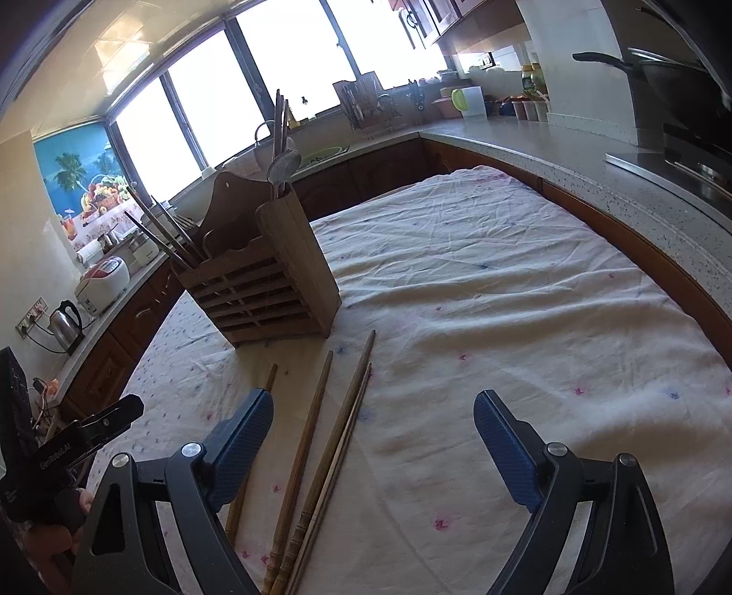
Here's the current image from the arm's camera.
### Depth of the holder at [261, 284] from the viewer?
24.6 cm

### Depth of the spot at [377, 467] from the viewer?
15.9 cm

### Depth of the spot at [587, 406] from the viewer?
13.0 cm

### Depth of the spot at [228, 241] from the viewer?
24.2 cm

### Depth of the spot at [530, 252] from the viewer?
26.1 cm

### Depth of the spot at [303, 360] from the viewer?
26.0 cm

